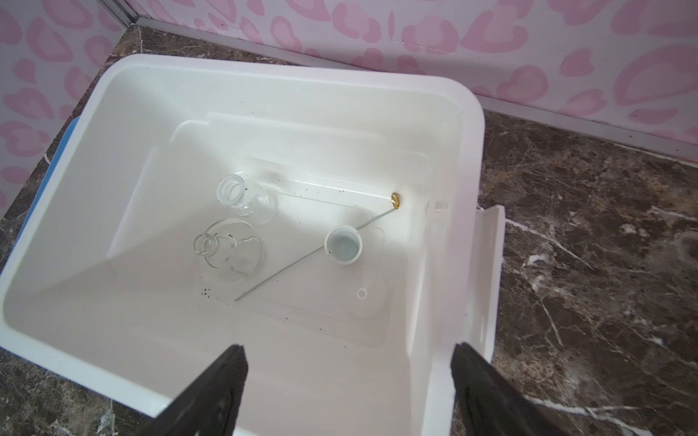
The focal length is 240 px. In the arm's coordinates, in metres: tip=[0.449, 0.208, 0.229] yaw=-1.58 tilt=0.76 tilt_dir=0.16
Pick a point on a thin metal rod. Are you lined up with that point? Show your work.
Thin metal rod: at (384, 214)
Where the gripper would land, going straight down: (372, 314)
Offset right in the image: about 0.019 m
Offset up in the image: about 0.117 m
Image right, in the arm's axes = (cos(yaw), sin(yaw)) = (cos(-1.58), sin(-1.58)) = (-0.009, -1.000)
Image up, in the arm's axes = (-sin(yaw), cos(yaw)) = (1.000, -0.009)
Move = offset right * image right + offset up * image up = 0.019 * (-0.009, -1.000) + 0.117 * (1.000, -0.009) = (0.117, -0.020) m
Target = tip + move = (0.449, 0.208) + (0.117, -0.020) = (0.566, 0.188) m
Length of the move = sqrt(0.117^2 + (-0.020)^2) = 0.119 m
Lined up (within 0.02 m)? 0.119 >= 0.02, so no
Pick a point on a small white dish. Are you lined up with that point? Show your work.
Small white dish: at (343, 241)
Where the gripper would land, going straight down: (372, 314)
Offset right in the image: about -0.032 m
Offset up in the image: about 0.080 m
Image right, in the arm's axes = (cos(yaw), sin(yaw)) = (cos(-1.58), sin(-1.58)) = (-0.009, -1.000)
Image up, in the arm's axes = (-sin(yaw), cos(yaw)) = (1.000, -0.009)
Move = offset right * image right + offset up * image up = -0.032 * (-0.009, -1.000) + 0.080 * (1.000, -0.009) = (0.080, 0.031) m
Target = tip + move = (0.449, 0.208) + (0.080, 0.031) = (0.529, 0.239) m
Length of the move = sqrt(0.080^2 + 0.031^2) = 0.086 m
Lined up (within 0.02 m)? 0.086 >= 0.02, so no
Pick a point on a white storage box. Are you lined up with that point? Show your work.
White storage box: at (117, 312)
Where the gripper would land, going straight down: (372, 314)
Offset right in the image: about -0.225 m
Offset up in the image: about 0.008 m
Image right, in the arm's axes = (cos(yaw), sin(yaw)) = (cos(-1.58), sin(-1.58)) = (-0.009, -1.000)
Image up, in the arm's axes = (-sin(yaw), cos(yaw)) = (1.000, -0.009)
Move = offset right * image right + offset up * image up = -0.225 * (-0.009, -1.000) + 0.008 * (1.000, -0.009) = (0.010, 0.225) m
Target = tip + move = (0.449, 0.208) + (0.010, 0.225) = (0.459, 0.433) m
Length of the move = sqrt(0.010^2 + 0.225^2) = 0.225 m
Lined up (within 0.02 m)? 0.225 >= 0.02, so no
